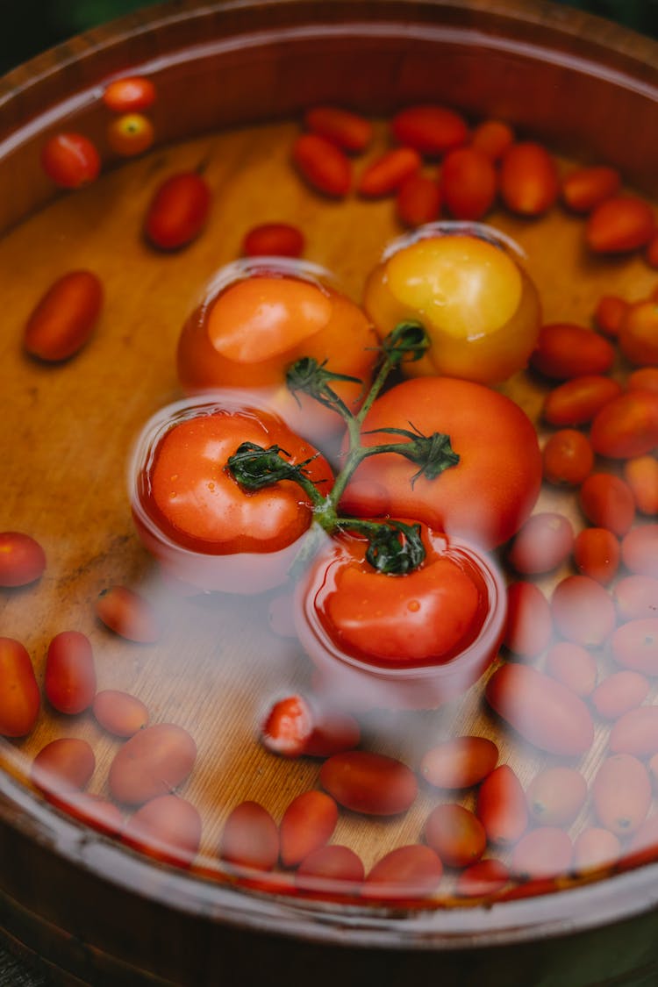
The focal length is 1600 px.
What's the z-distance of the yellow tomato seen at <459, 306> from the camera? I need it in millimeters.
527mm
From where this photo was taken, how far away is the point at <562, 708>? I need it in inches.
19.2in
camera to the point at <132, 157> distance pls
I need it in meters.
0.598m
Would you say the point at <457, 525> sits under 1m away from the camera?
yes
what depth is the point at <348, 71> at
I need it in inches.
23.8in
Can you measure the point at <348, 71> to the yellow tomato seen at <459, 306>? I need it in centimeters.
12.9cm
